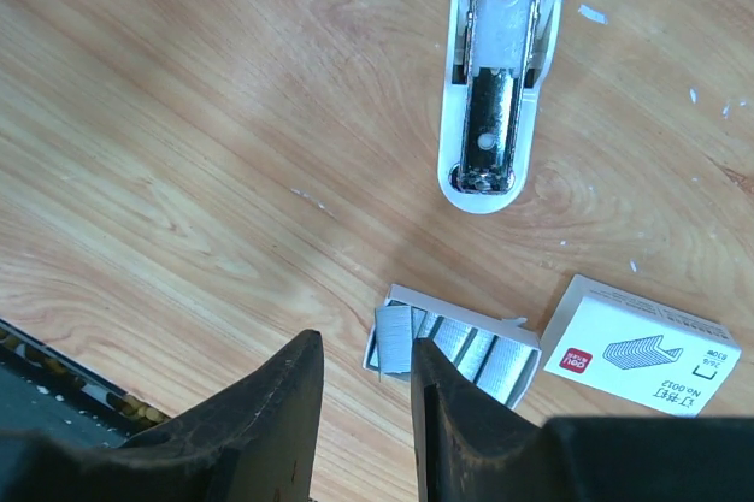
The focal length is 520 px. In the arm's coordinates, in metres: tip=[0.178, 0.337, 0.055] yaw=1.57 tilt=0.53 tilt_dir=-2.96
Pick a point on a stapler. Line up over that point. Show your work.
Stapler: pixel (501, 25)
Going straight down, the gripper lands at: (376, 308)
Offset right in the picture ≈ 0.035 m
Offset up in the picture ≈ 0.084 m
Picture right, in the arm's axes = (cos(yaw), sin(yaw)) = (cos(1.57), sin(1.57)) = (0.001, 1.000)
Picture up, in the arm's axes = (-sin(yaw), cos(yaw)) = (-1.000, 0.001)
Move = offset right × picture right + offset up × picture up = 0.035 × (0.001, 1.000) + 0.084 × (-1.000, 0.001) = (-0.084, 0.035) m
New position = tip + move = (0.178, 0.337) + (-0.084, 0.035) = (0.094, 0.372) m
Distance to move = √((-0.084)² + 0.035²) = 0.091 m
Lined up already (within 0.02 m)? 0.091 ≥ 0.02, so no
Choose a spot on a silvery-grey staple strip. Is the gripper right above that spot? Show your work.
Silvery-grey staple strip: pixel (392, 314)
Going straight down, the gripper lands at: (376, 308)
Offset right in the picture ≈ 0.005 m
Offset up in the picture ≈ -0.002 m
Picture right, in the arm's axes = (cos(yaw), sin(yaw)) = (cos(1.57), sin(1.57)) = (0.001, 1.000)
Picture up, in the arm's axes = (-sin(yaw), cos(yaw)) = (-1.000, 0.001)
Move = offset right × picture right + offset up × picture up = 0.005 × (0.001, 1.000) + (-0.002) × (-1.000, 0.001) = (0.002, 0.005) m
New position = tip + move = (0.178, 0.337) + (0.002, 0.005) = (0.180, 0.342) m
Distance to move = √(0.002² + 0.005²) = 0.005 m
Lined up (within 0.02 m)? 0.005 < 0.02, so yes
